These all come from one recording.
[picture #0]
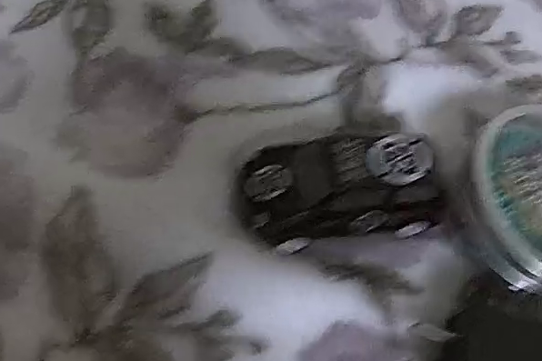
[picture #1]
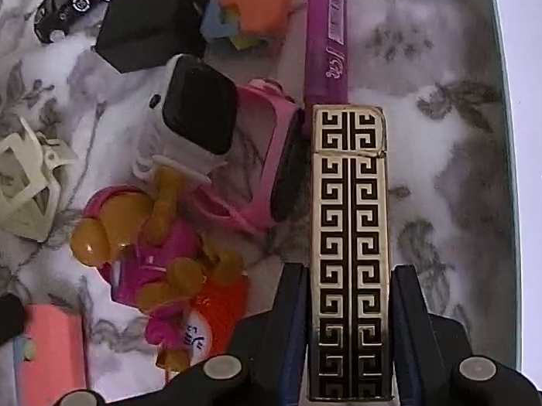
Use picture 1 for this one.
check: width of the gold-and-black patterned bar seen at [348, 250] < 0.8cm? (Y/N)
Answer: N.
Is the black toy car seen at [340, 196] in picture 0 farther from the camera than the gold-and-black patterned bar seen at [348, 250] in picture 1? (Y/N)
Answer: Y.
